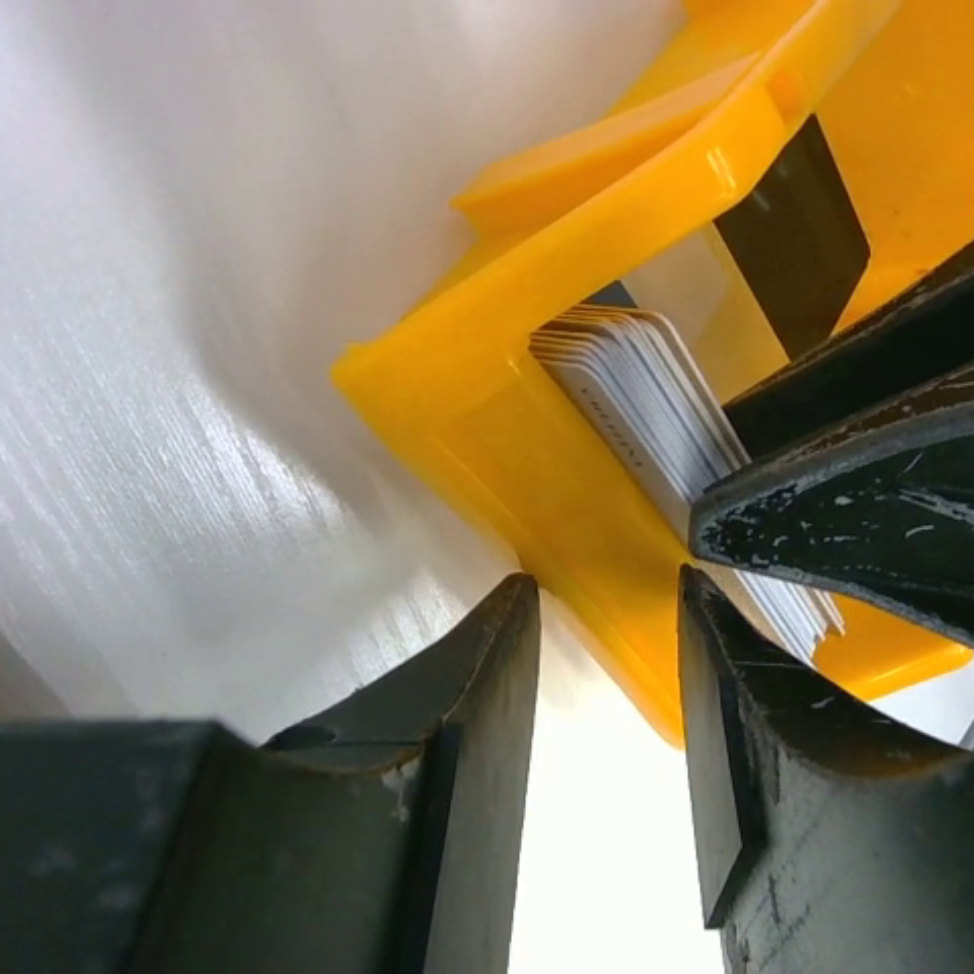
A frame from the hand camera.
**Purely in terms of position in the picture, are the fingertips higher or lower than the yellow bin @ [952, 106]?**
lower

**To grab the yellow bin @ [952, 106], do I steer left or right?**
right

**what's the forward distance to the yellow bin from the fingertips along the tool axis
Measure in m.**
0.13

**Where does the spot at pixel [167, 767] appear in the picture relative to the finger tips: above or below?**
below

